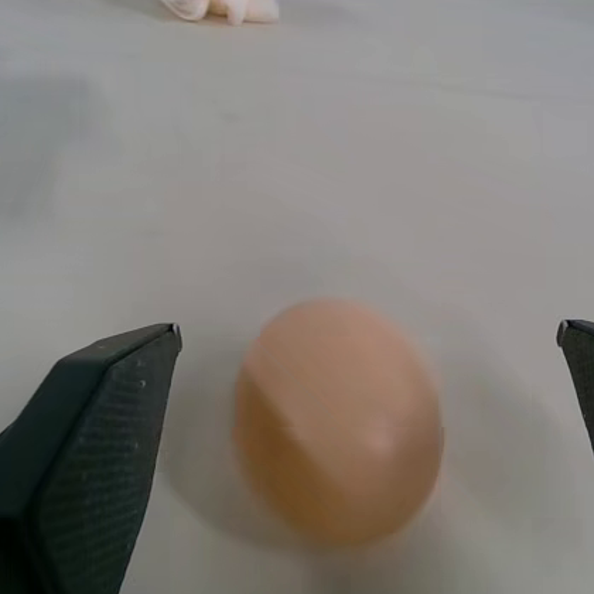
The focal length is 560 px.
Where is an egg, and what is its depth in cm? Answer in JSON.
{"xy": [338, 422], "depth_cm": 10.1}
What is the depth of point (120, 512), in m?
0.075
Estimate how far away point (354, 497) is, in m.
0.101
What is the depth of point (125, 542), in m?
0.076
